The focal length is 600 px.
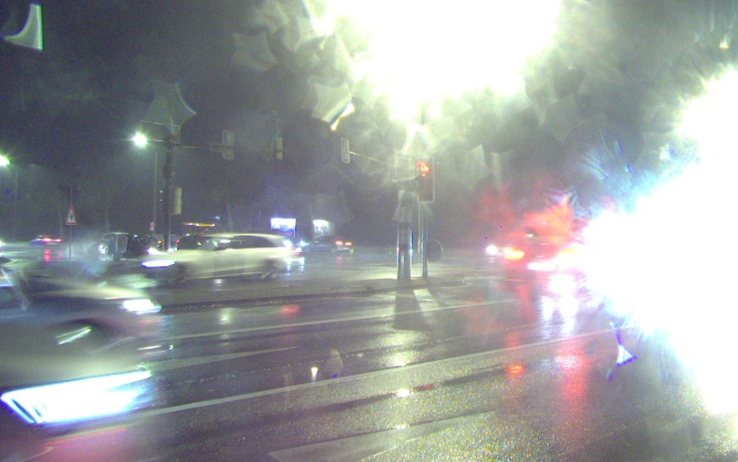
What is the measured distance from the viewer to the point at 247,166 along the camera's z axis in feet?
205

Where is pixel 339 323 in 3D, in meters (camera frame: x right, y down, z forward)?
(-0.45, 1.34, 9.08)

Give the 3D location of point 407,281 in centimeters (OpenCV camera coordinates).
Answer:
(101, 127, 1562)

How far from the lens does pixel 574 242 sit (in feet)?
35.4

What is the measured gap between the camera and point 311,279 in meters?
16.1

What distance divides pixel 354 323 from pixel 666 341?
433 centimetres

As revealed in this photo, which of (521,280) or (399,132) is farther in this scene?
(399,132)

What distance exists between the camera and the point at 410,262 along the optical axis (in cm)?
1732

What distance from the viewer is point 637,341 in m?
7.67

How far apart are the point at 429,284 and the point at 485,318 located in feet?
19.6

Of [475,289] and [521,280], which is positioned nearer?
[521,280]

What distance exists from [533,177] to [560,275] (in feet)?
132

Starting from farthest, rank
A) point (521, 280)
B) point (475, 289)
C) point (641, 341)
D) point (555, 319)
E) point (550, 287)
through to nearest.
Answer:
1. point (475, 289)
2. point (521, 280)
3. point (550, 287)
4. point (555, 319)
5. point (641, 341)

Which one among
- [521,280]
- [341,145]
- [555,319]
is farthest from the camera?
[341,145]

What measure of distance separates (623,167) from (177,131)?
3225 cm

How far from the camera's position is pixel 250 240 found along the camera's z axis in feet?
60.7

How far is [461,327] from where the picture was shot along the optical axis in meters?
8.70

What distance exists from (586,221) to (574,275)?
58.7 inches

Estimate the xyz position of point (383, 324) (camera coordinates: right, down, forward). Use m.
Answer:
(0.22, 1.33, 8.94)

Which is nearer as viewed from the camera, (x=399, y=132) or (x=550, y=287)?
(x=550, y=287)

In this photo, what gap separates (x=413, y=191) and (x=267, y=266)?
5.07 m

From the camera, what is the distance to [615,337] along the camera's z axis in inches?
311

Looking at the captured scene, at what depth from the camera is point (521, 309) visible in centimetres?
1071
